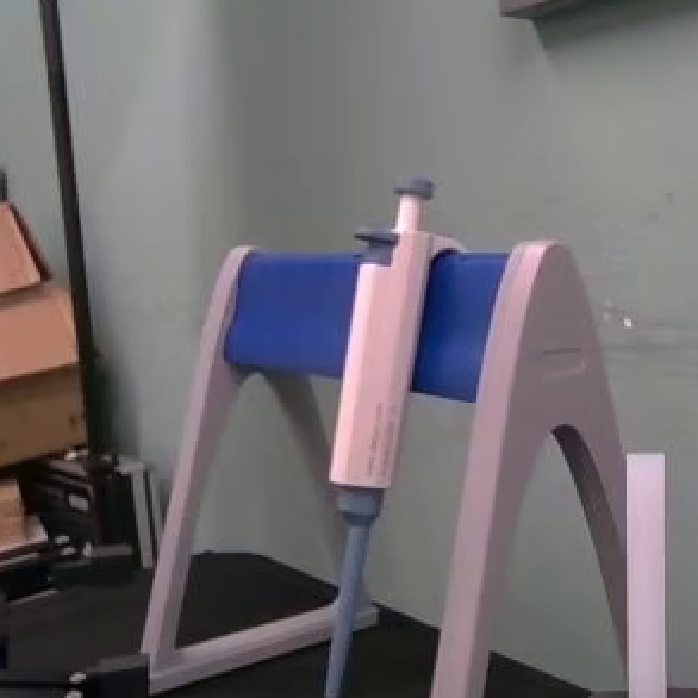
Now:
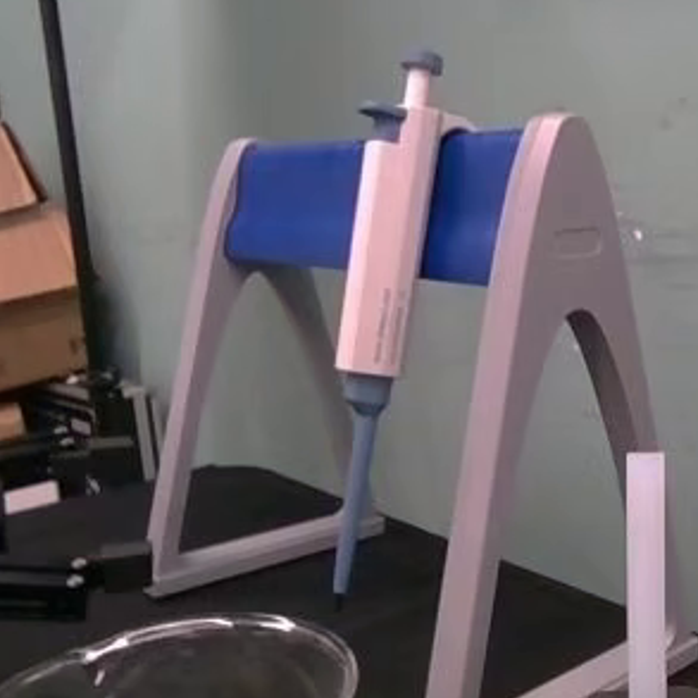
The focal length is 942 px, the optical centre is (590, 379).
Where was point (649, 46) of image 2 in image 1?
[636, 144]
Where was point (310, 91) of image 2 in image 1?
[310, 179]
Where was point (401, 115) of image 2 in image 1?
[393, 240]
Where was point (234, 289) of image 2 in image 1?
[233, 388]
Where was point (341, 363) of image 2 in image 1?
[335, 476]
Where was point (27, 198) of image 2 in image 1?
[31, 278]
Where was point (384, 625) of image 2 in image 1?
out of view
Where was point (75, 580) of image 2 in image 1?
[73, 695]
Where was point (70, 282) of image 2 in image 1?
[71, 359]
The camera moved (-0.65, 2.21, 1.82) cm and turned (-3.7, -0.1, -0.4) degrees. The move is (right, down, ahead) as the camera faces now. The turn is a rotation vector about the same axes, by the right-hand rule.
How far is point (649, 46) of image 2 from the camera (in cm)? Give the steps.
In image 1: (636, 144)
Lens distortion: small
Without the rotation = (636, 144) rotated by (3.7, 0.1, 0.4) degrees = (640, 79)
Disparity in y = 79 - 46 = 33 px
Pixels from centre = 79 - 379 = -300 px
Depth = (focal length * move down - pixels from centre * move ahead) / disparity = (942 * 2.21 - (-300) * 1.82) / 33 = (2081.82 - (-546)) / 33 = 2627.82 / 33 = 79.6 cm
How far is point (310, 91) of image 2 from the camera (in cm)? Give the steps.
In image 1: (310, 179)
Lens distortion: small
Without the rotation = (310, 179) rotated by (3.7, 0.1, 0.4) degrees = (309, 113)
Disparity in y = 113 - 91 = 22 px
Pixels from centre = 113 - 379 = -266 px
Depth = (focal length * move down - pixels from centre * move ahead) / disparity = (942 * 2.21 - (-266) * 1.82) / 22 = (2081.82 - (-484.12)) / 22 = 2565.94 / 22 = 116.6 cm
